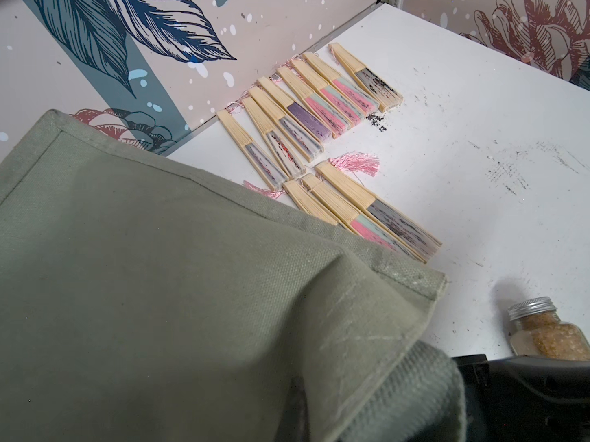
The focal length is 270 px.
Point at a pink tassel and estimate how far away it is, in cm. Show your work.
Pixel: (354, 161)
Endpoints: (334, 158), (379, 166)
Size in pixels = sqrt((379 - 334)^2 + (166 - 158)^2) = 46 px
Physical size ≈ 7.2 cm
Distance from the camera = focal length * physical size / size in pixels = 270 * 7.2 / 46 = 42.3 cm
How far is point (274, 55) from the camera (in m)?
0.563
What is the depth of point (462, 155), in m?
0.428
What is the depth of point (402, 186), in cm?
41.6
